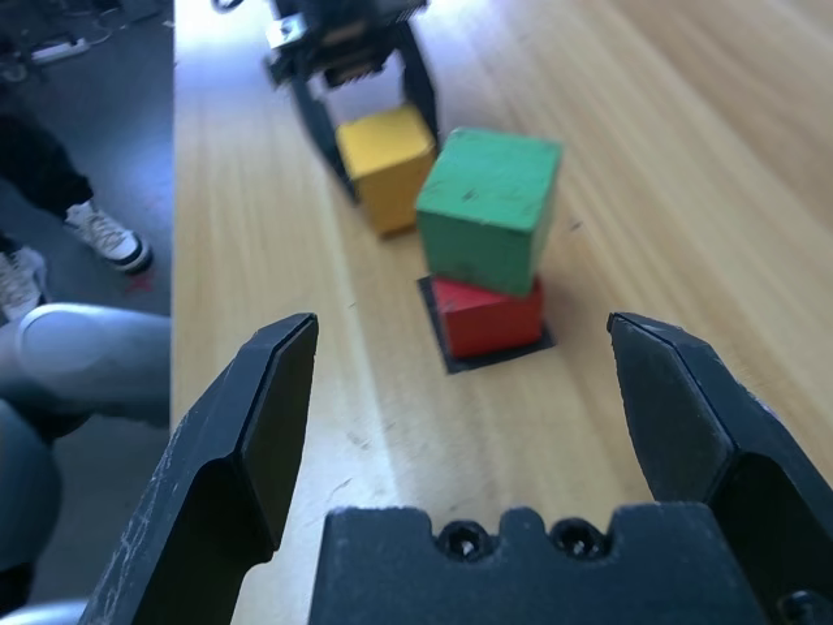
Sanity check: how long is the shoe at pixel (117, 244) really (centimetres)? Roughly is fine.
Answer:
26 centimeters
how wide would u say the shoe at pixel (117, 244) is
(in centimetres) Roughly is fine.
Answer:
10 centimeters
